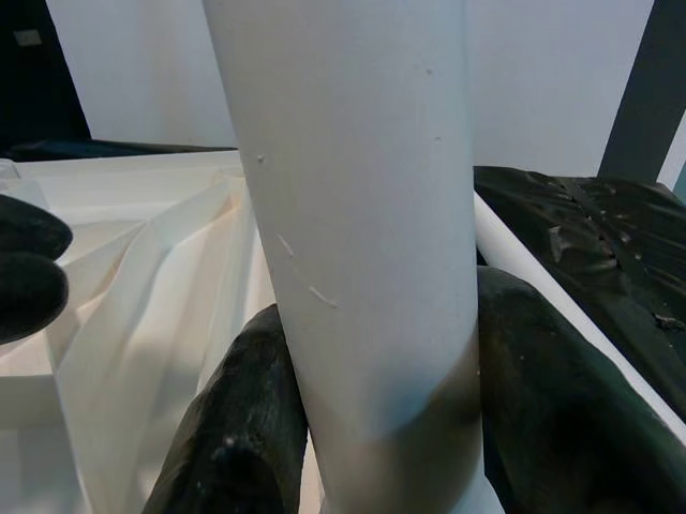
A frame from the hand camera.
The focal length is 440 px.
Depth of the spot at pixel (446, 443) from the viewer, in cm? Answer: 7.0
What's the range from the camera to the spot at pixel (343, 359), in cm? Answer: 6.4
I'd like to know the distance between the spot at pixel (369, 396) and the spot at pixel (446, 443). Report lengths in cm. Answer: 1.6
